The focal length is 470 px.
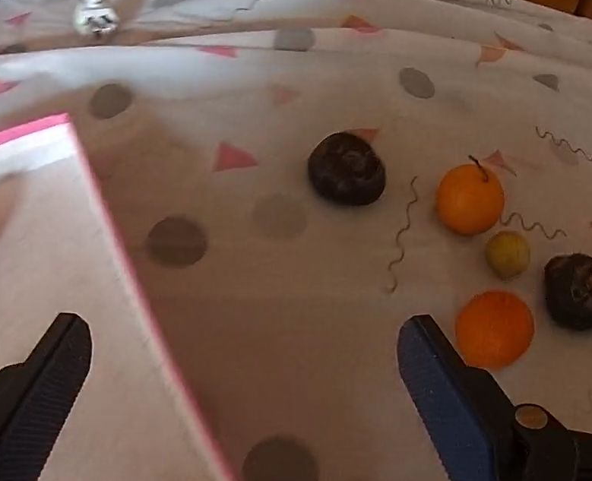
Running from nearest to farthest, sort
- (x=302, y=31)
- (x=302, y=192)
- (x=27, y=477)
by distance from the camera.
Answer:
(x=27, y=477) < (x=302, y=192) < (x=302, y=31)

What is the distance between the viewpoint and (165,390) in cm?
17.9

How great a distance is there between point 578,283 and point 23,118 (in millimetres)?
341

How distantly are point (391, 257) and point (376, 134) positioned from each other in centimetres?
9.1

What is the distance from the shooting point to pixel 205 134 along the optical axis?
26.7cm

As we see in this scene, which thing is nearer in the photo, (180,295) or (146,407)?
(146,407)

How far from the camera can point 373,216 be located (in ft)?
0.834

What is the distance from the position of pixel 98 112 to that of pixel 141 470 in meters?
0.209

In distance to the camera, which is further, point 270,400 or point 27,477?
point 270,400

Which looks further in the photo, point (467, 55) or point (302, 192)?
point (467, 55)

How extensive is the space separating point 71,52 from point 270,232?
0.183 meters

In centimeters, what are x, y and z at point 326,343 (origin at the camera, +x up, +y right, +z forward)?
(-4.6, 1.4, 20.7)

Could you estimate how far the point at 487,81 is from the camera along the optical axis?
33.7 centimetres

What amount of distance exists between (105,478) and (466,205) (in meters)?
0.217

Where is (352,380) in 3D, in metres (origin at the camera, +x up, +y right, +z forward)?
(-0.062, 0.026, 0.199)

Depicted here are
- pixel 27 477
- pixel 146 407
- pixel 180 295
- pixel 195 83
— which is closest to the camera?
pixel 27 477

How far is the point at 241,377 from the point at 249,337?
19 millimetres

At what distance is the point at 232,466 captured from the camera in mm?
169

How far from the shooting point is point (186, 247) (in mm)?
222

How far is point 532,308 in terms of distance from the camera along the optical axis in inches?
9.29

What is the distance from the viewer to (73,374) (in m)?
0.096

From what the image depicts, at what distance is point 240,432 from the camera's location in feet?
0.583

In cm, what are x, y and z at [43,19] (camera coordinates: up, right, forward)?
(18.4, -21.0, 31.9)
